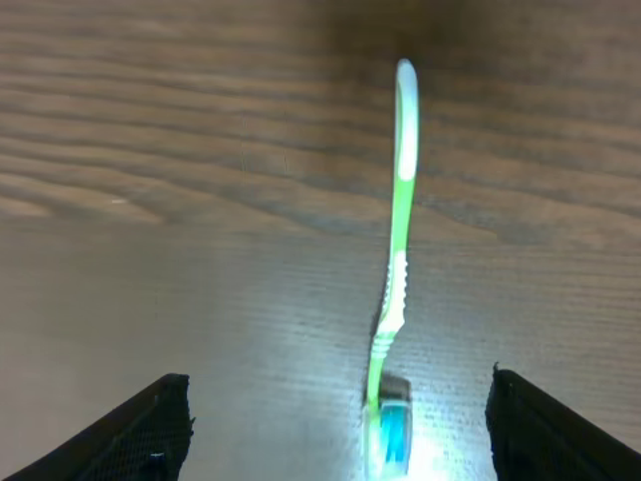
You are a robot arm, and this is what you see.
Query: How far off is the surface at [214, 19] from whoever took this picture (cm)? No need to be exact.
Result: about 20 centimetres
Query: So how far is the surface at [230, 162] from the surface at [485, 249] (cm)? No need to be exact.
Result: about 12 centimetres
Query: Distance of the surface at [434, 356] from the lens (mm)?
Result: about 205 millimetres
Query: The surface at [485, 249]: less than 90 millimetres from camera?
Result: nope
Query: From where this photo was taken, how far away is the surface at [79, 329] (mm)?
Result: about 230 millimetres
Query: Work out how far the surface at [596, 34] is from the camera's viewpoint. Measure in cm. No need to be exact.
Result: about 18 centimetres
